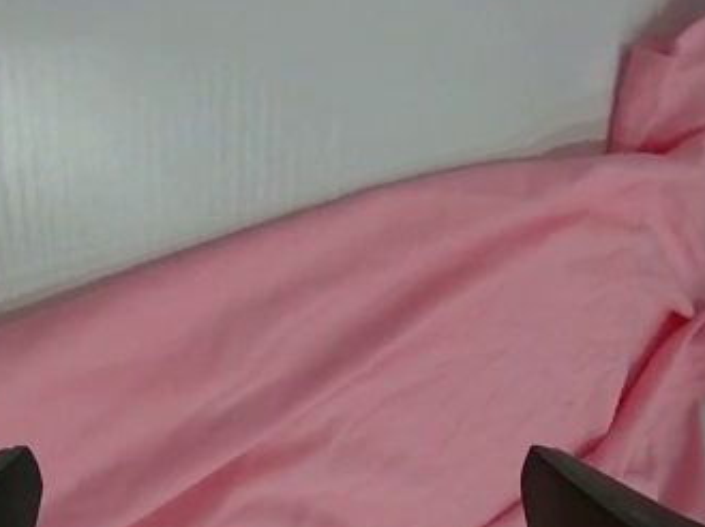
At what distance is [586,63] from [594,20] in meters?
0.017

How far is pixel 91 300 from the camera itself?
0.221 metres

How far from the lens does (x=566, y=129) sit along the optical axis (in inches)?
14.93

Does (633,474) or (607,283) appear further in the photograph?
(633,474)

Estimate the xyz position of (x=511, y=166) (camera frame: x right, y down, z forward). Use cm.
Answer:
(6.3, -3.8, 35.3)

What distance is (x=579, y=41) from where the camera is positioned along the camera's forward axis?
1.215ft

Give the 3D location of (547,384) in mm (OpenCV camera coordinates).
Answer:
(96, 60, 421)

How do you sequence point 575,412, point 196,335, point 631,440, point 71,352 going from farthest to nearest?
point 631,440 → point 575,412 → point 196,335 → point 71,352

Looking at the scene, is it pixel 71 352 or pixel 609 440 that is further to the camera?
pixel 609 440

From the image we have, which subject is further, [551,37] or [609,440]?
[609,440]

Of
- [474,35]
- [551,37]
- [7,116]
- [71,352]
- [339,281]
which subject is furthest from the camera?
[551,37]

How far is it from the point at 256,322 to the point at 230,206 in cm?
3.9

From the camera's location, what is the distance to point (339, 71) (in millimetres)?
273

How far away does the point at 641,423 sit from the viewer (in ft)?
1.626

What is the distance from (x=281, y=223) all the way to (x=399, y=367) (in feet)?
0.298

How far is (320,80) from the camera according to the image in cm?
26.7

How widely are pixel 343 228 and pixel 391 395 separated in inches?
3.09

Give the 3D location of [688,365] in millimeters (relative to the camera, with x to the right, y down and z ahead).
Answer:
(208, 64, 534)

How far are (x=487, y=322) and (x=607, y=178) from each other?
0.095 metres

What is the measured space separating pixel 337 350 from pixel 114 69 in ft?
0.418

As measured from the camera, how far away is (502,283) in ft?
1.205

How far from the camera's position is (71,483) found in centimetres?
22.7

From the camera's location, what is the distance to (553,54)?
358 millimetres
